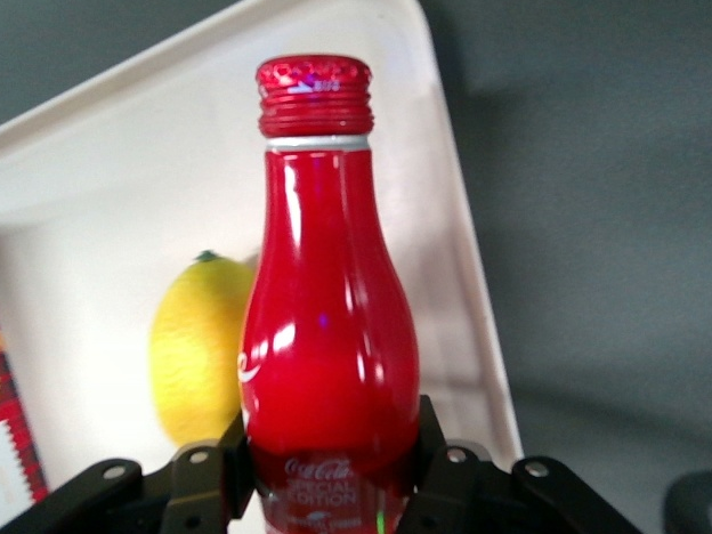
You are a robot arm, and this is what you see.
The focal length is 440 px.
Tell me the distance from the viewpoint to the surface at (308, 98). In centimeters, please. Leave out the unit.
9.4
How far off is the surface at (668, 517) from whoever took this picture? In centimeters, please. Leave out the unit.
15.9
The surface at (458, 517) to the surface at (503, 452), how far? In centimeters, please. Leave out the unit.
11.1
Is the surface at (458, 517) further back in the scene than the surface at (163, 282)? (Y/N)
N
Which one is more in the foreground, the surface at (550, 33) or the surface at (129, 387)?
surface at (550, 33)
